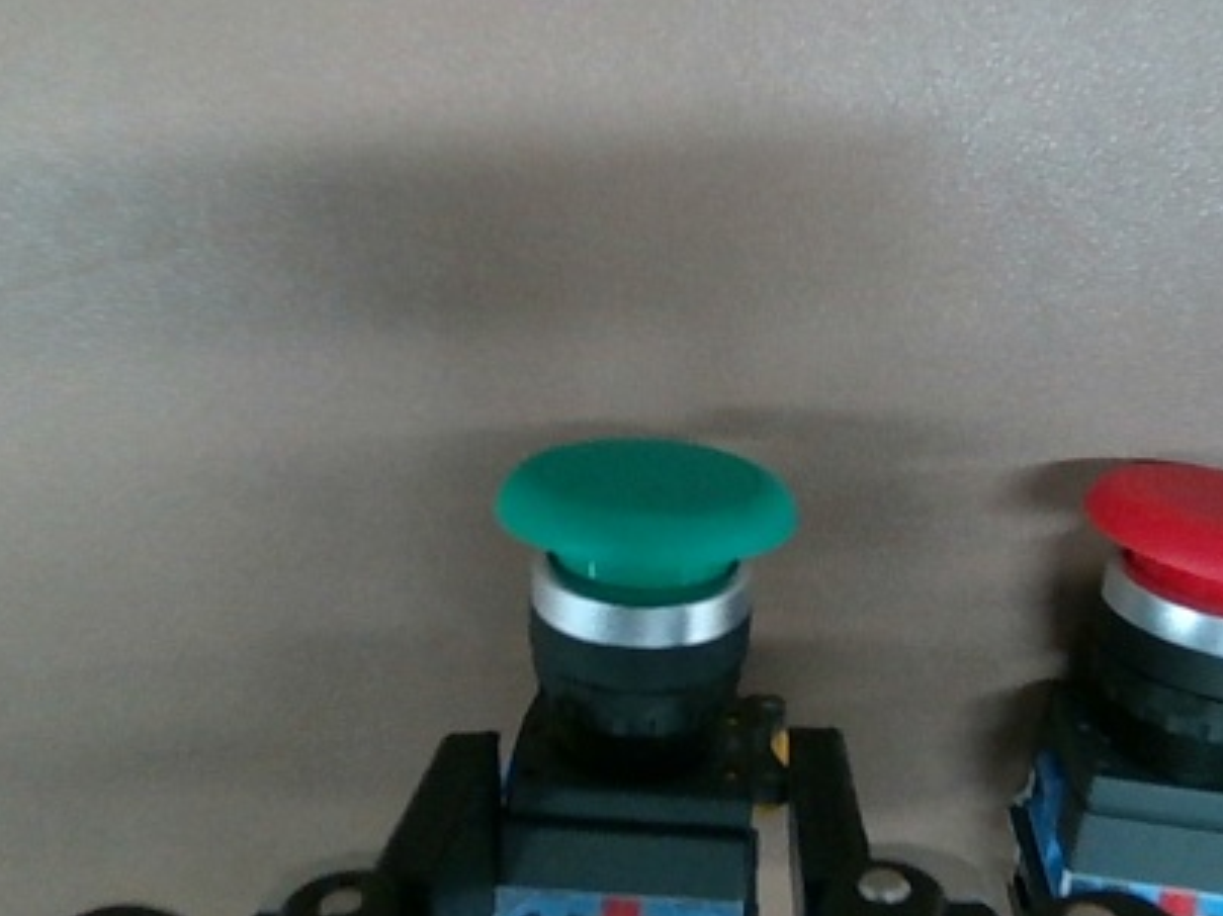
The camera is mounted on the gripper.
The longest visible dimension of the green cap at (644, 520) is 38 mm.
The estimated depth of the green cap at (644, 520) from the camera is 150 mm.
